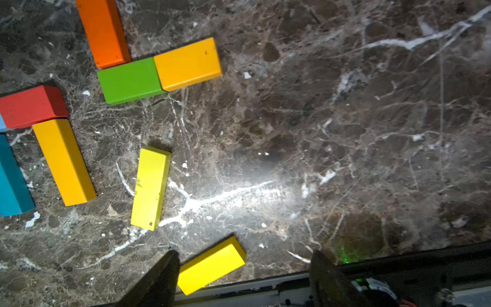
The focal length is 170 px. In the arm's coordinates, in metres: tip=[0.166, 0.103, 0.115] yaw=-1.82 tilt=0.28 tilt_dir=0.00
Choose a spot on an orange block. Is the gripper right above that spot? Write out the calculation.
Orange block: at (98, 12)
Where the gripper would land: (250, 184)
Offset right in the picture ≈ -0.144 m
Offset up in the picture ≈ 0.160 m
Picture right, in the arm's axes = (cos(yaw), sin(yaw)) = (cos(-1.82), sin(-1.82)) = (-0.247, -0.969)
Picture up, in the arm's axes = (-sin(yaw), cos(yaw)) = (0.969, -0.247)
Move = offset right * picture right + offset up * picture up = -0.144 * (-0.247, -0.969) + 0.160 * (0.969, -0.247) = (0.191, 0.100) m
Target = tip + move = (0.166, 0.103) + (0.191, 0.100) = (0.357, 0.203) m
Length of the move = sqrt(0.191^2 + 0.100^2) = 0.216 m
Lined up (within 0.02 m)? 0.216 >= 0.02, so no
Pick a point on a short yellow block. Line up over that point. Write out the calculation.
Short yellow block: at (224, 258)
Where the gripper would land: (250, 184)
Offset right in the picture ≈ -0.031 m
Offset up in the picture ≈ -0.082 m
Picture right, in the arm's axes = (cos(yaw), sin(yaw)) = (cos(-1.82), sin(-1.82)) = (-0.247, -0.969)
Picture up, in the arm's axes = (-sin(yaw), cos(yaw)) = (0.969, -0.247)
Move = offset right * picture right + offset up * picture up = -0.031 * (-0.247, -0.969) + (-0.082) * (0.969, -0.247) = (-0.072, 0.050) m
Target = tip + move = (0.166, 0.103) + (-0.072, 0.050) = (0.094, 0.153) m
Length of the move = sqrt((-0.072)^2 + 0.050^2) = 0.088 m
Already lined up (within 0.02 m)? 0.088 >= 0.02, so no
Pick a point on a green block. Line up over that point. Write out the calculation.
Green block: at (130, 82)
Where the gripper would land: (250, 184)
Offset right in the picture ≈ -0.120 m
Offset up in the picture ≈ 0.103 m
Picture right, in the arm's axes = (cos(yaw), sin(yaw)) = (cos(-1.82), sin(-1.82)) = (-0.247, -0.969)
Picture up, in the arm's axes = (-sin(yaw), cos(yaw)) = (0.969, -0.247)
Move = offset right * picture right + offset up * picture up = -0.120 * (-0.247, -0.969) + 0.103 * (0.969, -0.247) = (0.129, 0.091) m
Target = tip + move = (0.166, 0.103) + (0.129, 0.091) = (0.295, 0.194) m
Length of the move = sqrt(0.129^2 + 0.091^2) = 0.158 m
Already lined up (within 0.02 m)? 0.158 >= 0.02, so no
